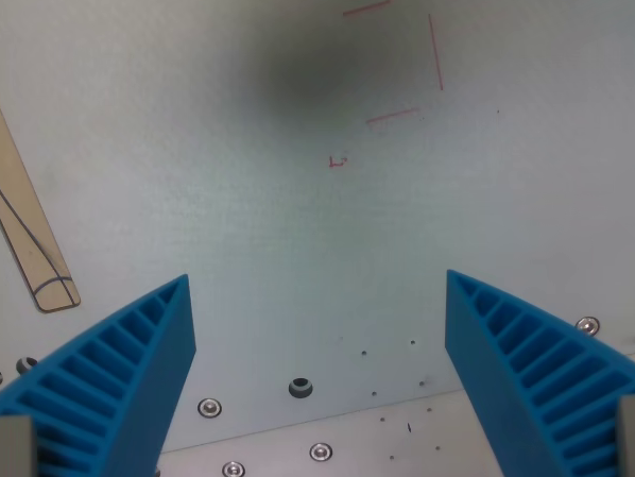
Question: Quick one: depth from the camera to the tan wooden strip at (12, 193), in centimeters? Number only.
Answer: 38.9

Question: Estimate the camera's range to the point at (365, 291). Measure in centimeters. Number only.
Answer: 41.7

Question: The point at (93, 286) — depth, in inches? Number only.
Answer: 16.2

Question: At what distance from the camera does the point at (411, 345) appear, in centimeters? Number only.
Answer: 42.9

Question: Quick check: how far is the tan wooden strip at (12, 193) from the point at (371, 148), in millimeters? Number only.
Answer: 218

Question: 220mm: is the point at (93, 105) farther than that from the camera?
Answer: Yes.

